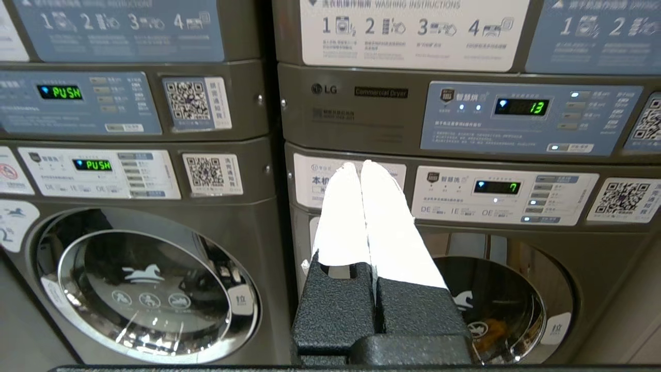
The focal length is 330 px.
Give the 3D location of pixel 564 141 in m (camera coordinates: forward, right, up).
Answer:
(0.503, 0.348, 0.067)

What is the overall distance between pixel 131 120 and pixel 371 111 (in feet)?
1.312

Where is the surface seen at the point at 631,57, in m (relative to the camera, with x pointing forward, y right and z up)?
(0.437, 0.390, 0.168)

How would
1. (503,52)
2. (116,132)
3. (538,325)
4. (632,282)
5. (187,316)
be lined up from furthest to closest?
(187,316), (538,325), (632,282), (116,132), (503,52)

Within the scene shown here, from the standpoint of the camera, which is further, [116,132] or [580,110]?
[116,132]

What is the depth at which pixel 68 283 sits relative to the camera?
825 mm

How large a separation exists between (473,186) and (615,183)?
0.230 meters

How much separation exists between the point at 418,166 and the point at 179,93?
0.402 m

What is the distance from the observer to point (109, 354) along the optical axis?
951 millimetres

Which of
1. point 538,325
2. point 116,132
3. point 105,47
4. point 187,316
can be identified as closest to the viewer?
point 105,47

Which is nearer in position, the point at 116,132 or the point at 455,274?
the point at 116,132

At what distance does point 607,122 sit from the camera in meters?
0.485

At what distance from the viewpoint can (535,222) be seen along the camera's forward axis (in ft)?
1.928

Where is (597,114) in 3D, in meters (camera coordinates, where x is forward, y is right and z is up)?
(0.479, 0.380, 0.103)

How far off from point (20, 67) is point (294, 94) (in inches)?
16.96

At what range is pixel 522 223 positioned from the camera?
1.933 feet

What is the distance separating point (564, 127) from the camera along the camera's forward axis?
491 millimetres

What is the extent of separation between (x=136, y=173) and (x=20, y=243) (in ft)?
1.274

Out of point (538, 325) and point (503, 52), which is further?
point (538, 325)

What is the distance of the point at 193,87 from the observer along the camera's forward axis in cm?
53.8

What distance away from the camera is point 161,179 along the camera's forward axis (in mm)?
627

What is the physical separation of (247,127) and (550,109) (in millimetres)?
469

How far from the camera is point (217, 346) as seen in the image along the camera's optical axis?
2.966 feet
